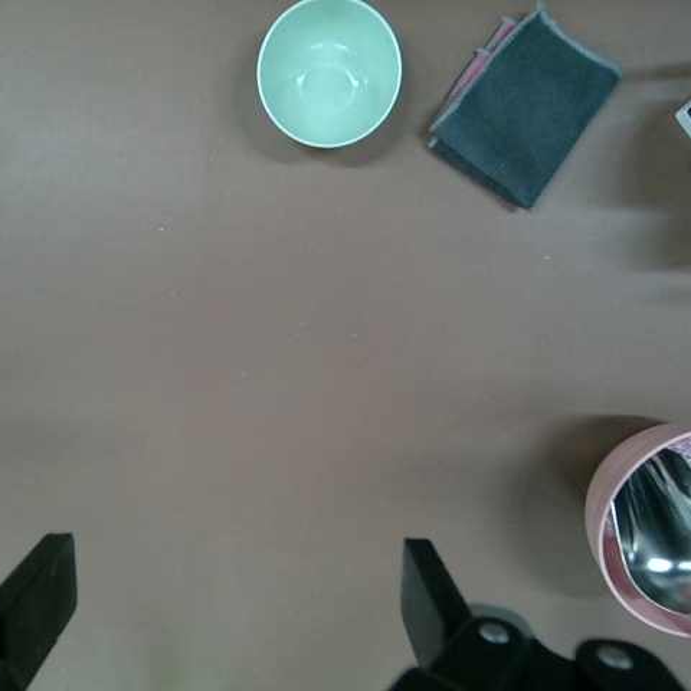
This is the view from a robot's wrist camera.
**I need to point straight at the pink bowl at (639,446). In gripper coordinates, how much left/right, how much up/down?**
The gripper should go 12.7 in to the right and 2.4 in down.

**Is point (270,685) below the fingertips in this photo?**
Yes.

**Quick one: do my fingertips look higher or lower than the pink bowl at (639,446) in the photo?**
In the photo, the fingertips appear lower than the pink bowl at (639,446).

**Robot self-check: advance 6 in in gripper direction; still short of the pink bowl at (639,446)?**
Yes

